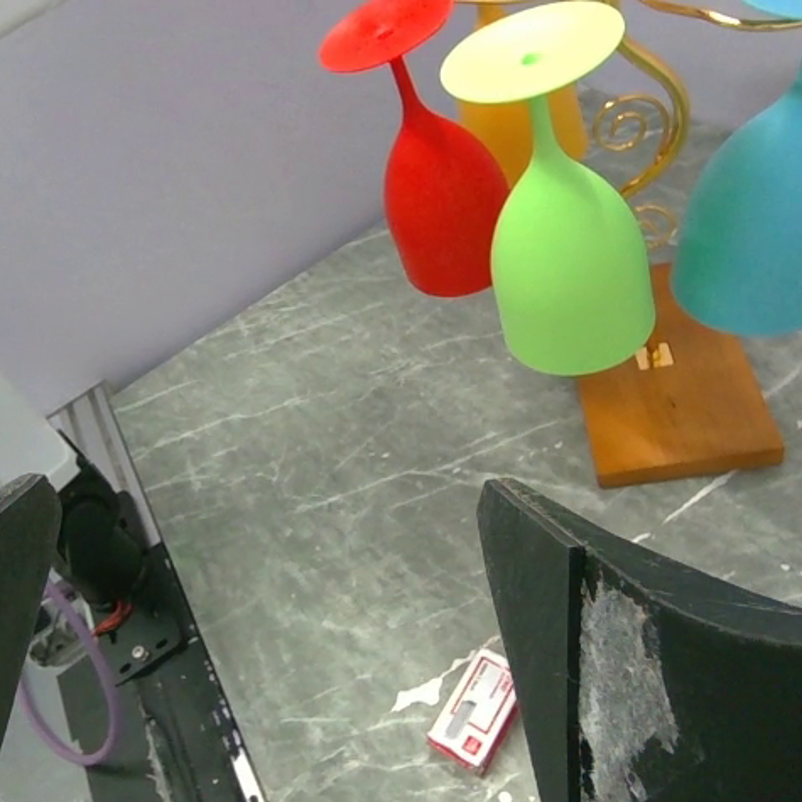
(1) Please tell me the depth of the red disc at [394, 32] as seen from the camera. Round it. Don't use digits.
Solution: thirty-eight centimetres
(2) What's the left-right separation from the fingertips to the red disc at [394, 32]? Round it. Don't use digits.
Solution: six centimetres to the right
